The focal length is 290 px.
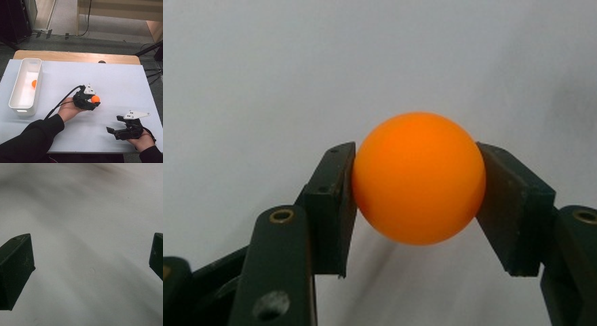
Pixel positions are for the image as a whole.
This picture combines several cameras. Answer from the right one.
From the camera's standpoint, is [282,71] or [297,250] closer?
[297,250]

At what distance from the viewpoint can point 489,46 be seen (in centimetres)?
21.1

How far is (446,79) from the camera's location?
193 millimetres

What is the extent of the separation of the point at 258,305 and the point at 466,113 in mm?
159

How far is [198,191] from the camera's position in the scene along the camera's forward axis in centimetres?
14.6

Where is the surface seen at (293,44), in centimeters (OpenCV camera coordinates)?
(-6.0, -8.3, 20.5)

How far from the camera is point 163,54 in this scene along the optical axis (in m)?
0.195

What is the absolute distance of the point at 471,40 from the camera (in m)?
0.214

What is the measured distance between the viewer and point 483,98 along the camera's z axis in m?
0.185

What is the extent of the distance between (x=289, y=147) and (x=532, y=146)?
5.41 inches

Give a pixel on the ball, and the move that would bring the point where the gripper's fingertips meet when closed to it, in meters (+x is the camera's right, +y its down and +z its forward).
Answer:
[419,178], offset (-0.001, -0.002, -0.031)

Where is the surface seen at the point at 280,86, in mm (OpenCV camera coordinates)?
(-63, -48, 184)

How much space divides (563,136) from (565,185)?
0.111 ft

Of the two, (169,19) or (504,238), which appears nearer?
(504,238)

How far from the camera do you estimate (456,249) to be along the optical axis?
13.6cm

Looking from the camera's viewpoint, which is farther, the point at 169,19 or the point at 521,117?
the point at 169,19

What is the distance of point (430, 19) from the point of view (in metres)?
0.226

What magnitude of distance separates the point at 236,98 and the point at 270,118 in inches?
1.09
